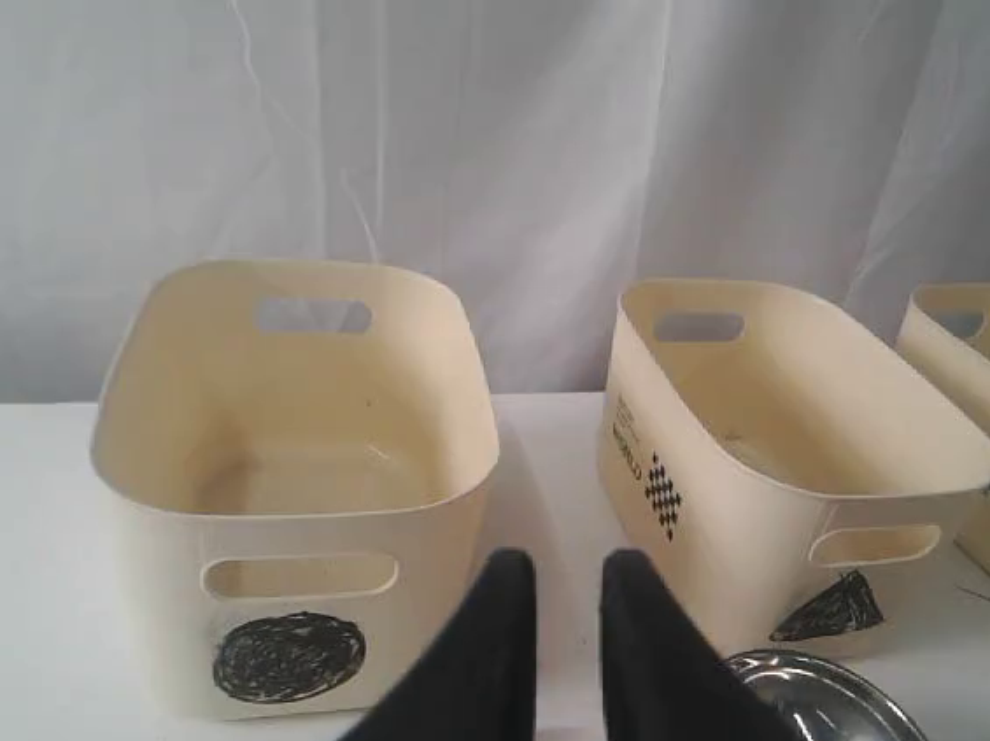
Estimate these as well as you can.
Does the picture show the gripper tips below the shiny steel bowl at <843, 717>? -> No.
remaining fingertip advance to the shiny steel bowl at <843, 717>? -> Close to 23.5 cm.
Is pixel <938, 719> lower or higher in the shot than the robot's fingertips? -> Pixel <938, 719> is lower in the shot.
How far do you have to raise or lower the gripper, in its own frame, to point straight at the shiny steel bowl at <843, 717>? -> Move 22.6 cm down.
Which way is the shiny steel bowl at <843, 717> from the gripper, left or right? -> Pretty sure it's right.
